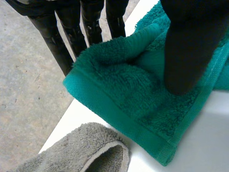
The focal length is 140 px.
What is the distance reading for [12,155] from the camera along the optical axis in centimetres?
43.3

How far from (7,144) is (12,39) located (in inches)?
12.94

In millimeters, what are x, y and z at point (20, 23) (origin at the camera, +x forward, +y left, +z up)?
(456, 310, 210)

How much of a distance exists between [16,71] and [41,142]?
24.8 cm

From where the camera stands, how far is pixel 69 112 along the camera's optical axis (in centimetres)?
46.0

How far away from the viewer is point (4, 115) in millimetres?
427

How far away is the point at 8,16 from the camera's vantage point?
1.453 feet

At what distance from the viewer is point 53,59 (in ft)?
1.64

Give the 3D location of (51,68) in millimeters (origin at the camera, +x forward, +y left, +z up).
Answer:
(495, 225, 66)

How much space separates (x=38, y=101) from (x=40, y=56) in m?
0.15

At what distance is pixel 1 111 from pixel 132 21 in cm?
52.4

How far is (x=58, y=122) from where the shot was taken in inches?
19.39

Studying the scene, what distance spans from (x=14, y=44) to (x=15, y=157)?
1.178 ft

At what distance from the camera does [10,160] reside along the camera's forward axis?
1.409ft

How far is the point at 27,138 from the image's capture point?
45.3cm

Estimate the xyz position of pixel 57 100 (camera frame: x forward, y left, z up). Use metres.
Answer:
(0.500, 0.205, -0.046)

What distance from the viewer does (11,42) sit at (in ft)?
1.45

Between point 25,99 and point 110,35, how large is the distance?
0.42 meters
